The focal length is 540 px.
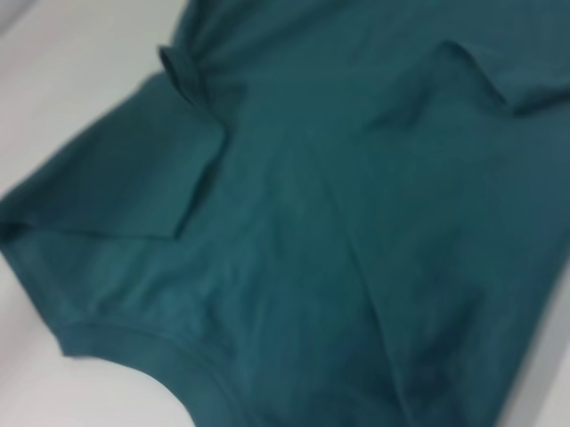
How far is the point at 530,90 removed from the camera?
0.342m

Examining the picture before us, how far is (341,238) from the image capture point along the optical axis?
335mm

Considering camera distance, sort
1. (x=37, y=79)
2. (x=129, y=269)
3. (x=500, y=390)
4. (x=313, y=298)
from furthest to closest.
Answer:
(x=37, y=79)
(x=129, y=269)
(x=313, y=298)
(x=500, y=390)

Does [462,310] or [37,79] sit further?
[37,79]

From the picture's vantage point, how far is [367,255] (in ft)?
1.043

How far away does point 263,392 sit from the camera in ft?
0.956

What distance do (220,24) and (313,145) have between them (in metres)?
0.227

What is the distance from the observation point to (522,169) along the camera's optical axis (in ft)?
1.040

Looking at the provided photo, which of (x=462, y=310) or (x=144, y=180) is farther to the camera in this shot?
(x=144, y=180)

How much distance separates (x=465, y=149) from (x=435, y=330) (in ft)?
0.414

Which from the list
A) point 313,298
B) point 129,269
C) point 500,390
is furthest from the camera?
point 129,269

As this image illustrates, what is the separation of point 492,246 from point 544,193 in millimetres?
44

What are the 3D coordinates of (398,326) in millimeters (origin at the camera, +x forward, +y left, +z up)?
(283, -56, -58)

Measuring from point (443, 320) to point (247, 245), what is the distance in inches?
5.46

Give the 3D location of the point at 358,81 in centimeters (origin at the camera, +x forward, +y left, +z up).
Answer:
(41.4, -5.2, 10.2)

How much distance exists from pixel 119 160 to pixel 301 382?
27.9 centimetres

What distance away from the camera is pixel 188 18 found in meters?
0.539

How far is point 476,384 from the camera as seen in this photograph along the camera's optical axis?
0.258m

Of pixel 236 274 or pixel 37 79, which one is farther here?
pixel 37 79

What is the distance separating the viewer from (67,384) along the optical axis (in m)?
0.351

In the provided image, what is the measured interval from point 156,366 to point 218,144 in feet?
0.603

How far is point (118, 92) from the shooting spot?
57.3cm

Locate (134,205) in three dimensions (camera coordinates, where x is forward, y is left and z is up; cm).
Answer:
(43.1, 12.4, 0.8)
